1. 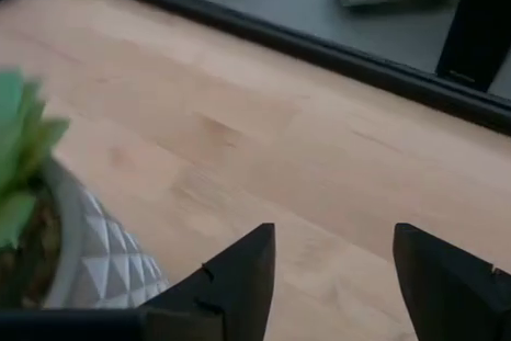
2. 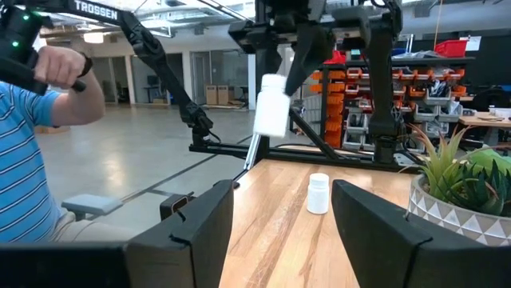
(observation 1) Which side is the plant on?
left
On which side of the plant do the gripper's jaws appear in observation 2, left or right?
left
